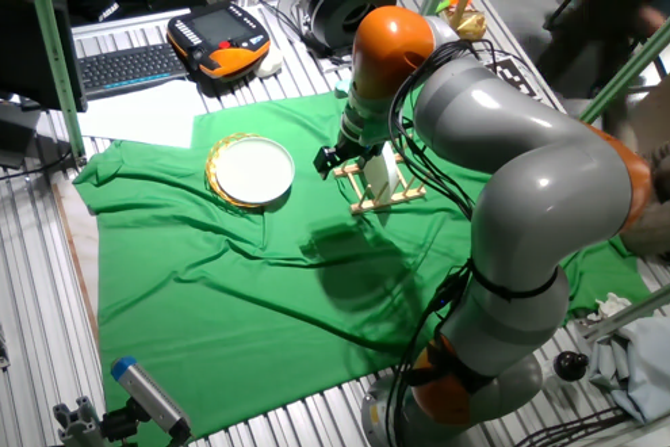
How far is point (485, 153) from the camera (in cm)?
83.2
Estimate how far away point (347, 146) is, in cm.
120.9
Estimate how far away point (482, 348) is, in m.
0.88
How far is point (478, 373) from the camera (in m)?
0.90
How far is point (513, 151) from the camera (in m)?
0.82
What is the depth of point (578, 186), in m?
0.69
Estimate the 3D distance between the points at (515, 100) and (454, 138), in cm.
8.9
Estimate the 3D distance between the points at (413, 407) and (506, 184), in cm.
43.0
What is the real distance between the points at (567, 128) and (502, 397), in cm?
42.0
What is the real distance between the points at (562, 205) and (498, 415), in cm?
40.9
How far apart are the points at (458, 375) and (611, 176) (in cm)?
36.3
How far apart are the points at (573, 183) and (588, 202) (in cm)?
2.7
